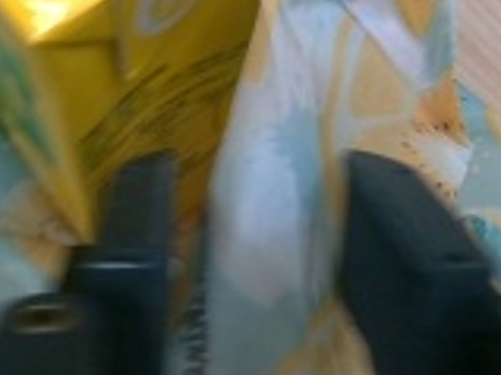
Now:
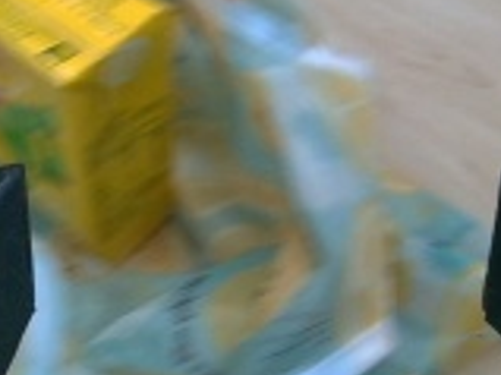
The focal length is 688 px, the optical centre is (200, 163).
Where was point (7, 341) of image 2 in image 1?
on the gripper
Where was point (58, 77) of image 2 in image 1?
[33, 17]
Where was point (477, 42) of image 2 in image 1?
out of view
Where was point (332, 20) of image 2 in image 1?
out of view
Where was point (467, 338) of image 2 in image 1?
out of view
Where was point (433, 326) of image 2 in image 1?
out of view
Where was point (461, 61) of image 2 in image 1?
out of view
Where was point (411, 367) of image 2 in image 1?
out of view
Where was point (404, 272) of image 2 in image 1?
out of view
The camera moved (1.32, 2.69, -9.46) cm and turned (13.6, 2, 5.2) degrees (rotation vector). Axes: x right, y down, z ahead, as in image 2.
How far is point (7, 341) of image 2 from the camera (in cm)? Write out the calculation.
Same point in image 1: it moves with the camera, so can't triangulate
Estimated depth ~ 9.1 cm
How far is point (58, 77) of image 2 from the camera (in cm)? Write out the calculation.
Same point in image 1: (33, 17)
Lens distortion: small
Corrected for the turn = (33, 17) rotated by (-13.6, -2, -5.2) degrees = (6, 198)
Shift in y = 198 - 77 = 121 px
Pixels from centre = 198 - 163 = 35 px
Depth = (focal length * move down - pixels from centre * move ahead) / shift = (688 * 2.69 - 35 * (-9.46)) / 121 = (1850.72 - (-331.1)) / 121 = 2181.82 / 121 = 18.0 cm
